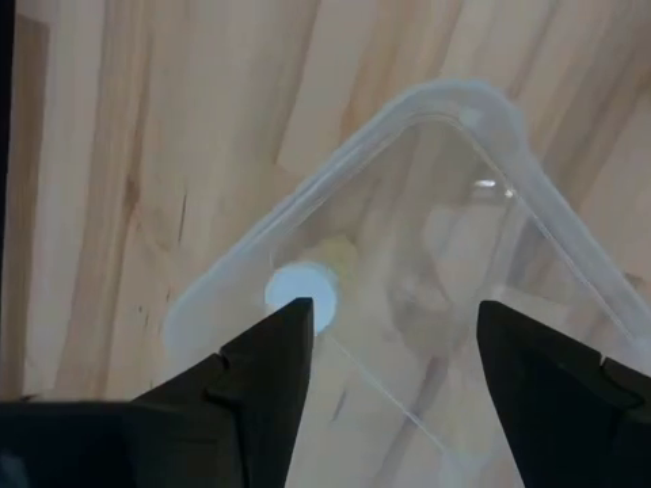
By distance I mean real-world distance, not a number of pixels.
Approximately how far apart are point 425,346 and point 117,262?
16.7 cm

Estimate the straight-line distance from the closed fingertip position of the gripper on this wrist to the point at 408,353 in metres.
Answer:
0.13

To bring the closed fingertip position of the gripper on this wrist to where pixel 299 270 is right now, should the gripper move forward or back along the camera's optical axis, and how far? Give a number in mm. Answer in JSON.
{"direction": "forward", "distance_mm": 46}

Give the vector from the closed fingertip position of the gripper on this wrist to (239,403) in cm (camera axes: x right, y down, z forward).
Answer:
(-3.1, 0.1, -4.7)

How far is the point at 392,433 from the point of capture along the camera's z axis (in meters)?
0.25

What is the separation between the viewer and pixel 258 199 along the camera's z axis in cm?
21.6

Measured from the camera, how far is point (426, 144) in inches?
7.66

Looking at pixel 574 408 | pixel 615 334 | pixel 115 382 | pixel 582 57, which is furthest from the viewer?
pixel 115 382

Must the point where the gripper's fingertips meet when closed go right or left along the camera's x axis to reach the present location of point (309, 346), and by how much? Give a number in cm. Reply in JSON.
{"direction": "left", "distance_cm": 2.3}

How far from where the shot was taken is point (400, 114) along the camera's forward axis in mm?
192

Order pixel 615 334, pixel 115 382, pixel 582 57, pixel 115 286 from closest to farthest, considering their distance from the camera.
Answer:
1. pixel 582 57
2. pixel 615 334
3. pixel 115 286
4. pixel 115 382

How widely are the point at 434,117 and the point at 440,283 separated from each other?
80mm

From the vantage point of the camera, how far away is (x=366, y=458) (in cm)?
25.7

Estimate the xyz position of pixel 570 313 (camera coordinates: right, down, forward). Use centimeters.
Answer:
(12.2, 3.5, 20.8)

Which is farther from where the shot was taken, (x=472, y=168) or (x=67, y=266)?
(x=67, y=266)

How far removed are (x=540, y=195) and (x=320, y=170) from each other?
102mm

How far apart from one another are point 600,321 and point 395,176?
12.6 centimetres

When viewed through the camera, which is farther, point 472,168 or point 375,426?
point 375,426

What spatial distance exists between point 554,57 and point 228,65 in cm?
13.9

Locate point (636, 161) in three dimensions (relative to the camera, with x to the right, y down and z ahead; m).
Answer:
(0.137, -0.036, 0.182)

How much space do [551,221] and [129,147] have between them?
0.664 ft

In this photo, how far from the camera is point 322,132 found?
200 mm

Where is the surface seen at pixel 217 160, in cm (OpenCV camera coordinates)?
(-5.0, -3.9, 21.3)

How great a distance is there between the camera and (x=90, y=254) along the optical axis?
9.44 inches

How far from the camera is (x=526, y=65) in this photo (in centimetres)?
17.8

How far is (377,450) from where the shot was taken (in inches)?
9.99

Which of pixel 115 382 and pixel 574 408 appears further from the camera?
pixel 115 382
